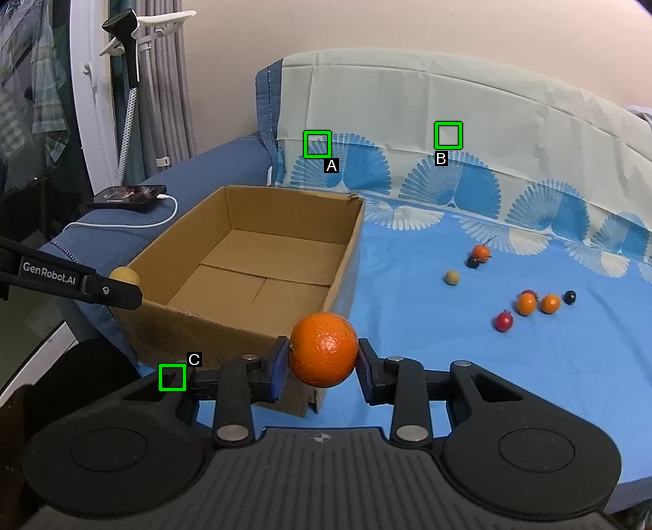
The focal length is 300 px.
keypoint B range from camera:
666 mm
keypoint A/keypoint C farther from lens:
keypoint A
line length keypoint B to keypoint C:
784 mm
